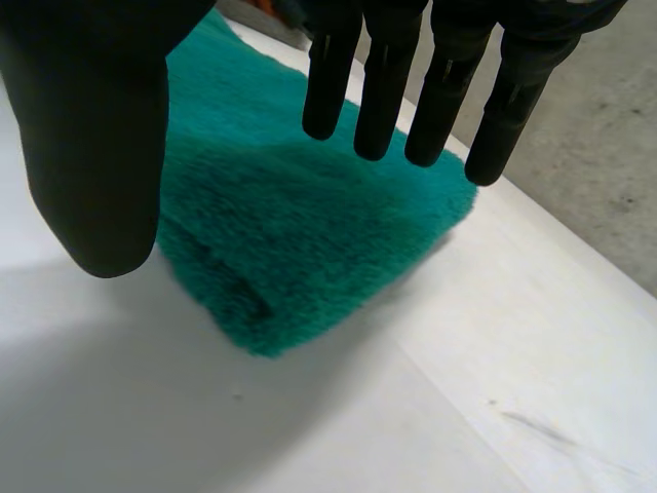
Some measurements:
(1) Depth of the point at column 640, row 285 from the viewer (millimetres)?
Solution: 554
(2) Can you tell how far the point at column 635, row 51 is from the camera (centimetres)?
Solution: 52.3
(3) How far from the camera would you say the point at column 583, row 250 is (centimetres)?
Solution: 53.3
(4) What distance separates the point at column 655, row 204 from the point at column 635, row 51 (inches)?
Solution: 7.9
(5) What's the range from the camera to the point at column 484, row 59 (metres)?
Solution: 0.631
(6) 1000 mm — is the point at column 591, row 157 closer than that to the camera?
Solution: Yes.
